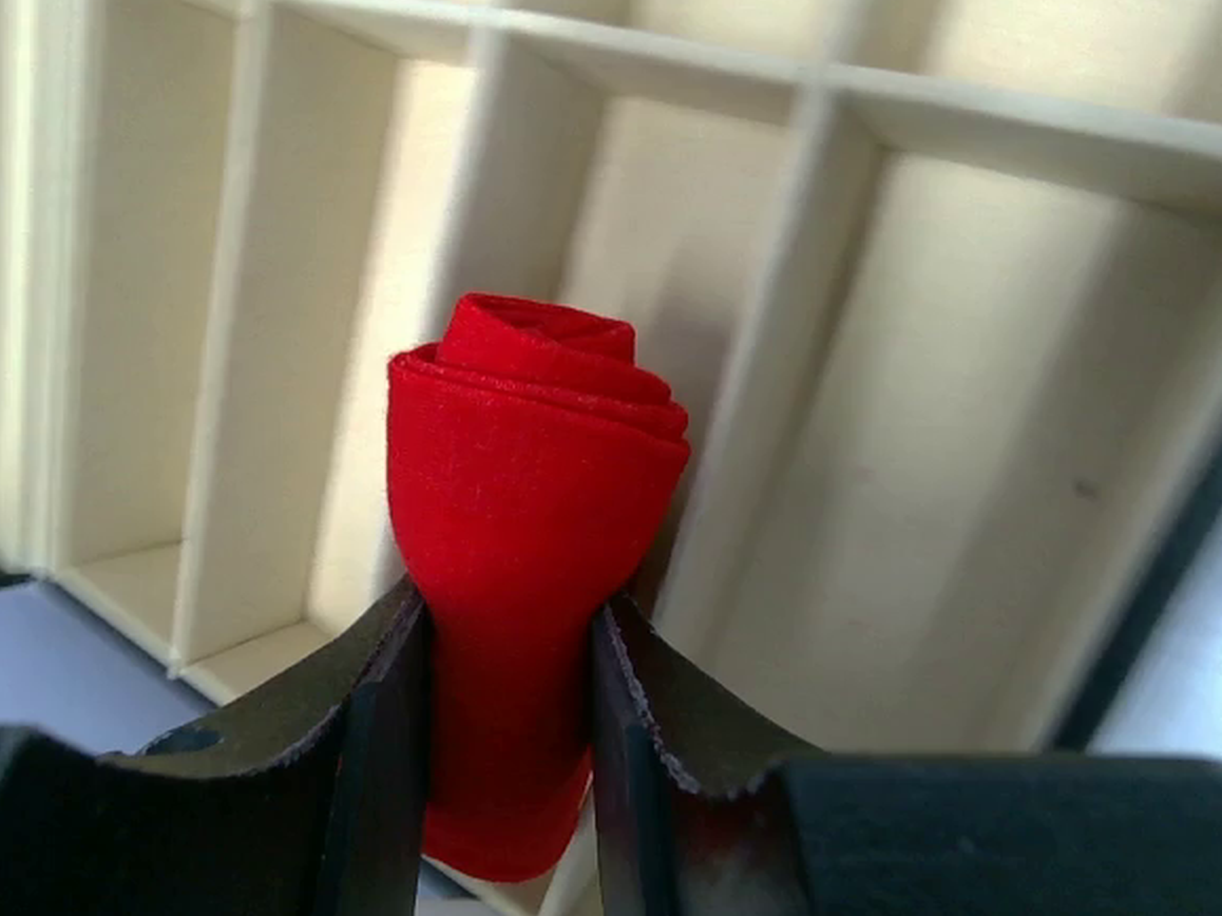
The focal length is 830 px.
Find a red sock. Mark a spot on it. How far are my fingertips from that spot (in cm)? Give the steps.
Where the fingertips would meet: pixel (517, 593), depth ≈ 14.9 cm
Red sock: pixel (537, 448), depth ≈ 11.2 cm
Forward = object depth - fingertip depth = 11.2 - 14.9 = -3.7 cm
Right of the fingertips ≈ 0.4 cm
Down from the fingertips ≈ -2.4 cm
Distance = √(forward² + right² + down²) = √((-3.7)² + 0.4² + (-2.4)²) = 4.4 cm
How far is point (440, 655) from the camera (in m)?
0.124
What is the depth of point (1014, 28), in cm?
13.5
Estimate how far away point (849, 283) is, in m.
0.154
